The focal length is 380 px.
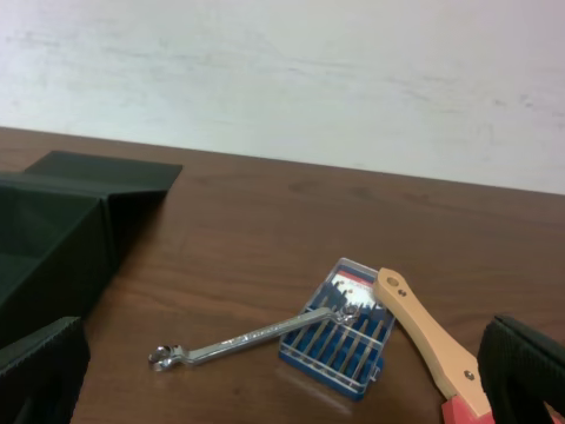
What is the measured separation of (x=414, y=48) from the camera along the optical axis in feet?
1.675

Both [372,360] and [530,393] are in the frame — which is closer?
[530,393]

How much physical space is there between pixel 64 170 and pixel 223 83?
9.91 inches

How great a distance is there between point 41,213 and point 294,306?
0.233 meters

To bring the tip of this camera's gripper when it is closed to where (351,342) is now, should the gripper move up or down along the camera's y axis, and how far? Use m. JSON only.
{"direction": "down", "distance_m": 0.066}

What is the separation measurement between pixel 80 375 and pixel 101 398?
201mm

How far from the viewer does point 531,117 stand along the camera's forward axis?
54.8 centimetres

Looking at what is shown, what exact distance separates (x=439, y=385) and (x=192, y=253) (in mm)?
249

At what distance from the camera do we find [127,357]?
0.908 ft

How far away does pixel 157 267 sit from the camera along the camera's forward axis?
365mm

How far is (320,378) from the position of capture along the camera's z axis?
0.278 metres

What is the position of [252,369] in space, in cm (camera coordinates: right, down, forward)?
(-2.3, 11.7, 28.3)

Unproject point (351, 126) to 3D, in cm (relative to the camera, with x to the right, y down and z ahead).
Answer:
(10.1, -12.6, 56.7)

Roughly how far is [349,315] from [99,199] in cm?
22.5

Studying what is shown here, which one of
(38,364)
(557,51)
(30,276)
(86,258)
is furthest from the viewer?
(557,51)

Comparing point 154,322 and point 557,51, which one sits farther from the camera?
point 557,51

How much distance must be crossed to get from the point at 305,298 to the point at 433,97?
358 millimetres

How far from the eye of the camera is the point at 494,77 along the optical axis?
1.716 feet

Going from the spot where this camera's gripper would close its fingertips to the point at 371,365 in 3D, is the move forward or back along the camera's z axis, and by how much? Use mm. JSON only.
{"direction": "forward", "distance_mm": 187}

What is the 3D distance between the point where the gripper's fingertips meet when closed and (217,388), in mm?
197

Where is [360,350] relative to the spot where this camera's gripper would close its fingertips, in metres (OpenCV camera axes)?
(0.064, 0.071, 0.198)

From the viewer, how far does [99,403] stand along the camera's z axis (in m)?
0.245

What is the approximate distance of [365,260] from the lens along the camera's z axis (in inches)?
16.37

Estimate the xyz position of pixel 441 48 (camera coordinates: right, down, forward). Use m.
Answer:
(0.210, -0.215, 0.509)

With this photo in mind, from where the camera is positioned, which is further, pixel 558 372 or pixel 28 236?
pixel 28 236

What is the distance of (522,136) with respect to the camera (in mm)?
562

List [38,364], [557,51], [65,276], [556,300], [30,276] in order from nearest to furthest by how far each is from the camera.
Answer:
[38,364] → [30,276] → [65,276] → [556,300] → [557,51]
